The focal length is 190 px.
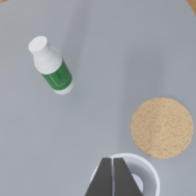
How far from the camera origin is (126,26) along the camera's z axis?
40.7 cm

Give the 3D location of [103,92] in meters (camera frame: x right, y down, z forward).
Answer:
(0.010, -0.010, 0.345)

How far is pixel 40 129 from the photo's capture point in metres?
0.34

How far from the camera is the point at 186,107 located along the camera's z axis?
302 mm

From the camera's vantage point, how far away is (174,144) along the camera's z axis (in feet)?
0.91

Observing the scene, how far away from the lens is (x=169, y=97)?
0.32m

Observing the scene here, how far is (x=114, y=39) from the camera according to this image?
1.299 feet

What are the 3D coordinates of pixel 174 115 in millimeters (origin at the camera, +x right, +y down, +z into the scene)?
(122, 29, 297)

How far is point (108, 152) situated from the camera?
0.971 feet

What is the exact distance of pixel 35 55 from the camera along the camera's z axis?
0.27 m

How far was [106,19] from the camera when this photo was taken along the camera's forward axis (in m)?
0.43
